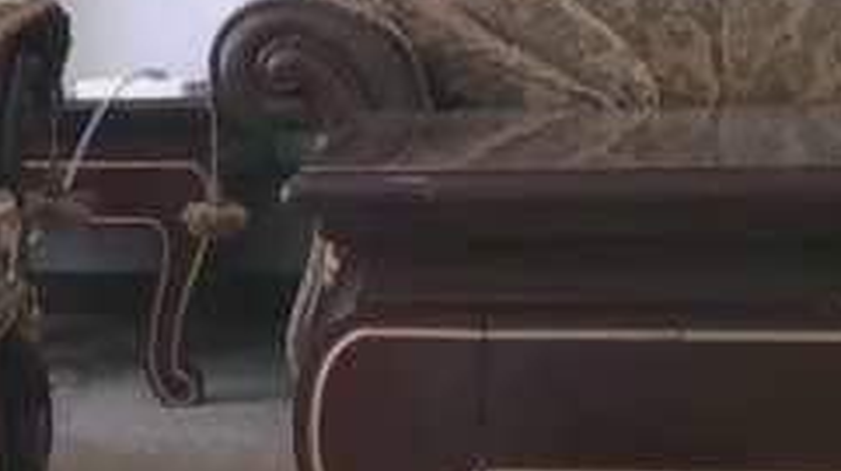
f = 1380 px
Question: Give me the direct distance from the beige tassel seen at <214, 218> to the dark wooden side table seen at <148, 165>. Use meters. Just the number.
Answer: 0.14

